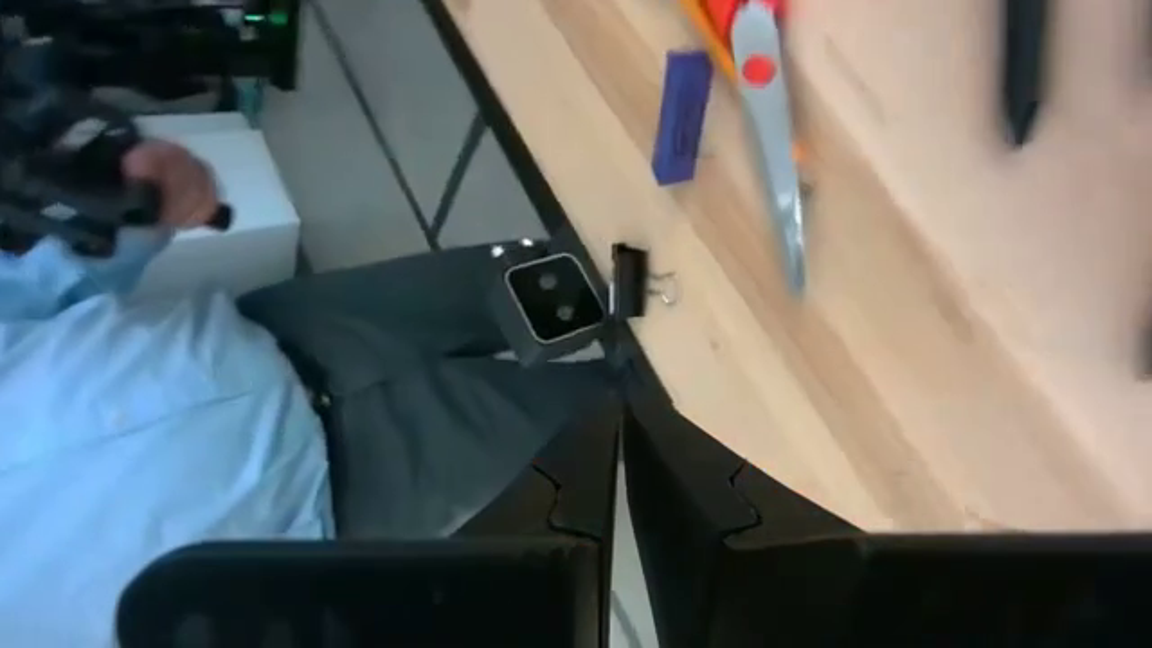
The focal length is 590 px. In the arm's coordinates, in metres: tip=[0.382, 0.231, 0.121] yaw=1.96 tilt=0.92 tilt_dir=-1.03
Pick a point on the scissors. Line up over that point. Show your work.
Scissors: at (771, 108)
Going straight down, the gripper lands at: (943, 266)
Offset right in the image ≈ -0.067 m
Offset up in the image ≈ 0.038 m
Image right, in the arm's axes = (cos(yaw), sin(yaw)) = (cos(1.96), sin(1.96)) = (-0.379, 0.925)
Image up, in the arm's axes = (-sin(yaw), cos(yaw)) = (-0.925, -0.379)
Move = offset right * image right + offset up * image up = -0.067 * (-0.379, 0.925) + 0.038 * (-0.925, -0.379) = (-0.010, -0.076) m
Target = tip + move = (0.382, 0.231) + (-0.010, -0.076) = (0.372, 0.155) m
Length of the move = sqrt((-0.010)^2 + (-0.076)^2) = 0.077 m
Lined up already (within 0.02 m)? 0.077 >= 0.02, so no
